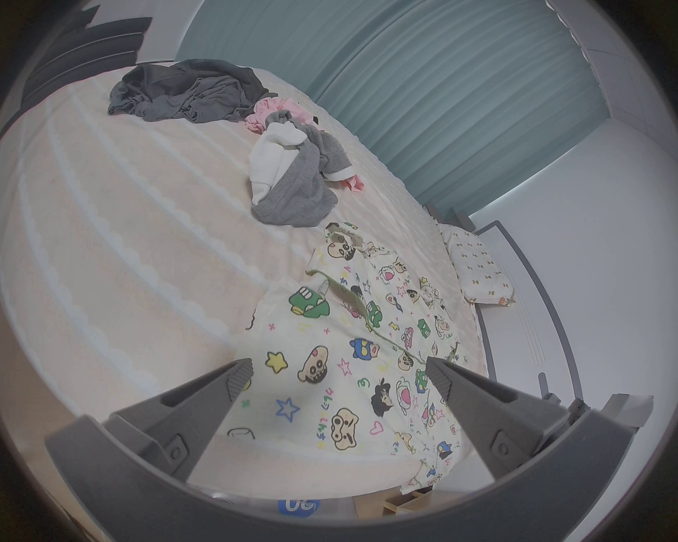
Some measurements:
Of point (179, 229) and point (353, 319), the more distant from the viewpoint is point (353, 319).
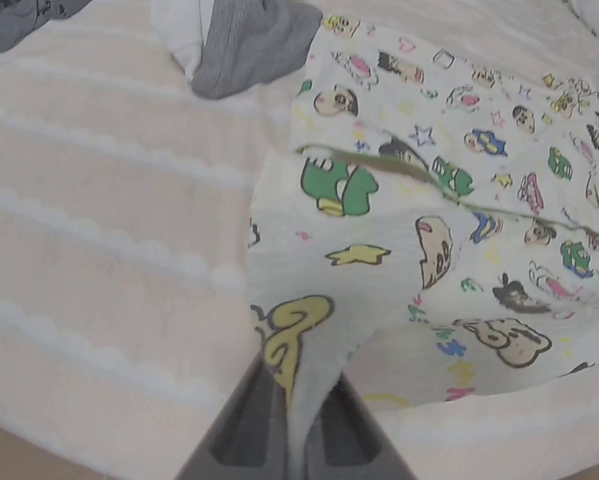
Of point (261, 88) and point (144, 446), the more distant from the viewpoint is point (261, 88).
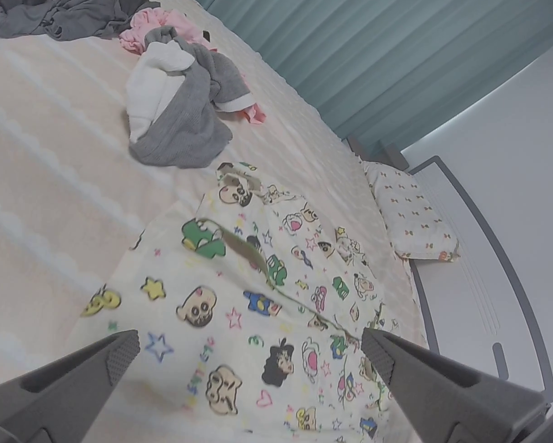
Of point (335, 217) and point (109, 109), the more distant from the viewpoint is point (335, 217).
